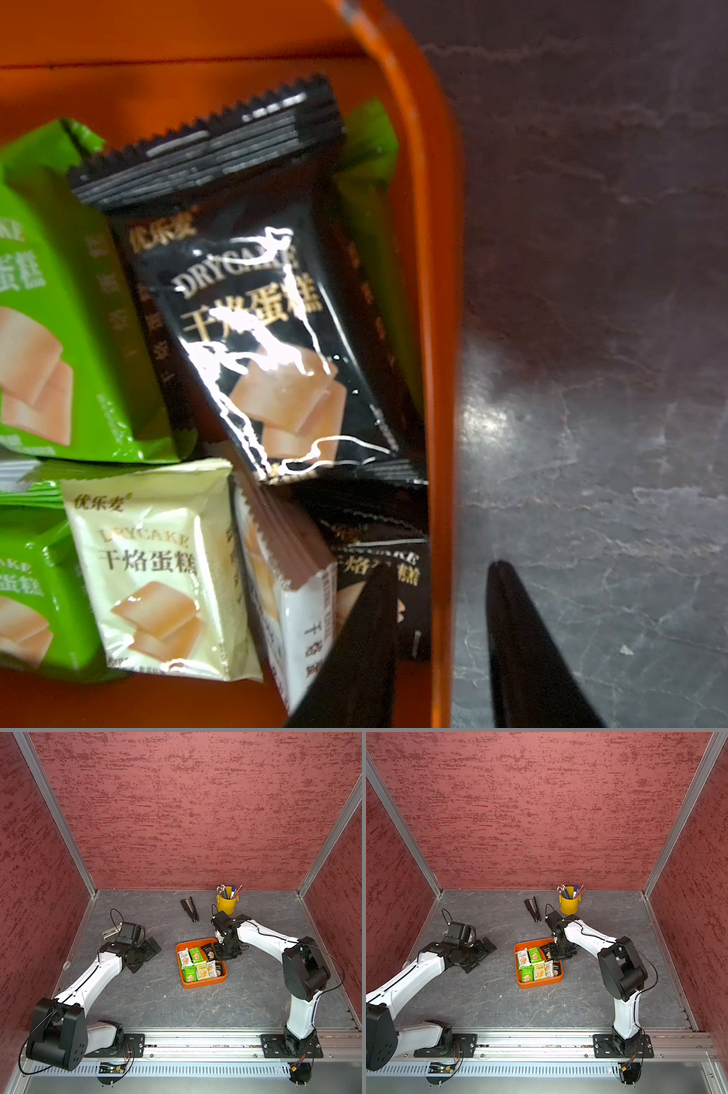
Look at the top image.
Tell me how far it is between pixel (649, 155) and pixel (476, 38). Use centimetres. approx. 4.7 centimetres
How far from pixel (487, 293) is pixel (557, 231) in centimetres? approx. 2.3 centimetres
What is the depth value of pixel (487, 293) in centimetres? approx. 10.8 centimetres
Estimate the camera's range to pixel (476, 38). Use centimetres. approx. 8.7 centimetres
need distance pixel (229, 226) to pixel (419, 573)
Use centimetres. approx. 10.4 centimetres
